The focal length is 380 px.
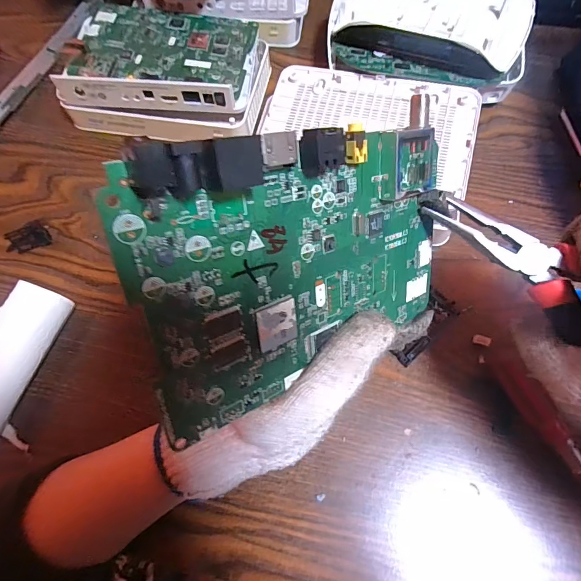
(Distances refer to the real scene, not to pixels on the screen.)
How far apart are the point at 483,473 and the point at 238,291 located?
0.22 metres

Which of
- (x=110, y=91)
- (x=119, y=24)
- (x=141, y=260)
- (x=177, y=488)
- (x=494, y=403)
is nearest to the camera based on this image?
(x=141, y=260)

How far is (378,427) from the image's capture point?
262 mm

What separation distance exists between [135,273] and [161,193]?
2.6 centimetres

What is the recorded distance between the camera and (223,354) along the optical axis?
0.478 ft

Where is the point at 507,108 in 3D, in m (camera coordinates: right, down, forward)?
(0.214, -0.179, 0.365)

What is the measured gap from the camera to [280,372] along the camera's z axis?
168 millimetres

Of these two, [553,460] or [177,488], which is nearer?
[177,488]

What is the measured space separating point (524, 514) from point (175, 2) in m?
0.53

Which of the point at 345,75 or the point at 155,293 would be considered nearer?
the point at 155,293

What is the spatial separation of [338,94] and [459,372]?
25.6cm

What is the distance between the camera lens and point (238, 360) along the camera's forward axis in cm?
15.1

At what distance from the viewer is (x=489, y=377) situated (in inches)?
10.55

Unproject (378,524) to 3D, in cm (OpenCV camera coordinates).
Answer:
(5.7, 15.2, 24.0)

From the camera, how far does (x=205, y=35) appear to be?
1.188 feet

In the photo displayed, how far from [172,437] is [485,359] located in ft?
0.75

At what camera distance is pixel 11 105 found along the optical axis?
1.216 feet

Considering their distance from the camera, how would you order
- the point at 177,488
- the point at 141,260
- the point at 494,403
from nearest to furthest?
the point at 141,260 → the point at 177,488 → the point at 494,403

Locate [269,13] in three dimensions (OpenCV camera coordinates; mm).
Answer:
(-21, -275, 376)

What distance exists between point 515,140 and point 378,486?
1.077ft

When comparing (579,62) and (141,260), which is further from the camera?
(579,62)

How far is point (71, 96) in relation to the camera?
337 millimetres

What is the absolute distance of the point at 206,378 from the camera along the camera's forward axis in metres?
0.14
